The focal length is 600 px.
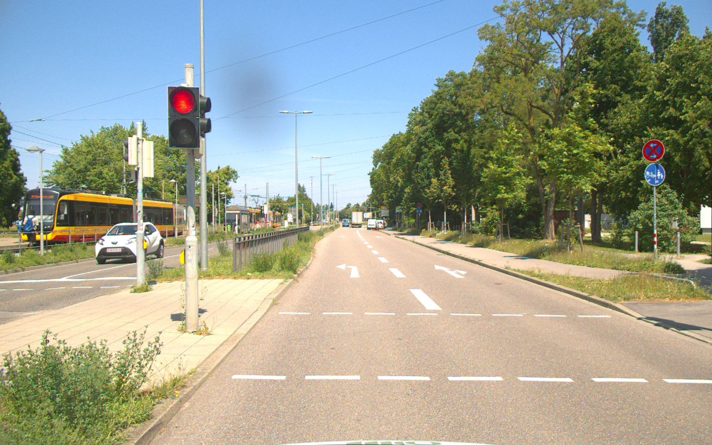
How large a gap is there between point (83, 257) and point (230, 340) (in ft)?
66.5

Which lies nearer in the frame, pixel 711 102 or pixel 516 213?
pixel 711 102

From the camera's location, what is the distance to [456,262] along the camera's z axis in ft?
74.0

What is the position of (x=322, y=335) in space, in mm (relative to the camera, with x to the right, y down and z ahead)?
(-522, 1455, 7863)

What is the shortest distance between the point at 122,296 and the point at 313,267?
8.35 metres

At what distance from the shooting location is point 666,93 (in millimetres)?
30012

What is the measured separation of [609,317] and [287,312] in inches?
206

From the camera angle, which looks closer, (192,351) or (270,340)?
(192,351)

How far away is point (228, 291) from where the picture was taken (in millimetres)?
11802

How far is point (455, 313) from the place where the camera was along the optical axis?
9.79 metres

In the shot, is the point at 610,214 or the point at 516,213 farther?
the point at 516,213

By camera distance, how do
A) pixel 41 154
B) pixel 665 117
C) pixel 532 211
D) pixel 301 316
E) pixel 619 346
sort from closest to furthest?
1. pixel 619 346
2. pixel 301 316
3. pixel 41 154
4. pixel 665 117
5. pixel 532 211

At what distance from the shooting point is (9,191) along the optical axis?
68054mm

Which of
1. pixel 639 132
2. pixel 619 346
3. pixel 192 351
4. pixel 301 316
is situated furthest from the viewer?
pixel 639 132

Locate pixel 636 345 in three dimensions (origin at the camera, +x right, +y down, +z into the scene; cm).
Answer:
(341, 151, 744)

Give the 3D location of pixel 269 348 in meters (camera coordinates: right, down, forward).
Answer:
(-1.12, 1.49, 7.24)

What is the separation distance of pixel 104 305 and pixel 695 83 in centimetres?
2767

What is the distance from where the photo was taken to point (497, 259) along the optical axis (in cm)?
2216

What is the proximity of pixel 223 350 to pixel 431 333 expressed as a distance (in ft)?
9.58

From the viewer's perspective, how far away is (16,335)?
24.6 feet

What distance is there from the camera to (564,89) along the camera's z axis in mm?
40470

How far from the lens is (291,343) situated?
291 inches

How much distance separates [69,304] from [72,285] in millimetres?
4063
